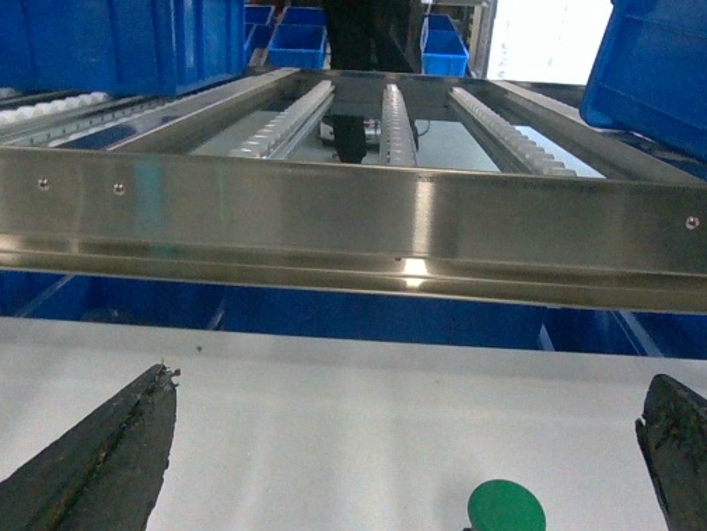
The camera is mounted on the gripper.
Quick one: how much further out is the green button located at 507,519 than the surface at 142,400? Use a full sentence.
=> From the viewpoint, the green button located at 507,519 is farther than the surface at 142,400 by approximately 18.7cm.
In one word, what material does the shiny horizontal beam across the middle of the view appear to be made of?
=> Metal
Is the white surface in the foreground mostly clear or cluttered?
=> The white surface is mostly clear.
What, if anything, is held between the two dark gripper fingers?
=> Nothing
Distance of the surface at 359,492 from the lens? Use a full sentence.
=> The estimated depth of the surface at 359,492 from the camera is 37.3cm.
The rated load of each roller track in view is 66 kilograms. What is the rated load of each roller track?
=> Each roller track has a rated load of 66 kilograms.
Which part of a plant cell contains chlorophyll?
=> Chlorophyll is contained in the chloroplasts.
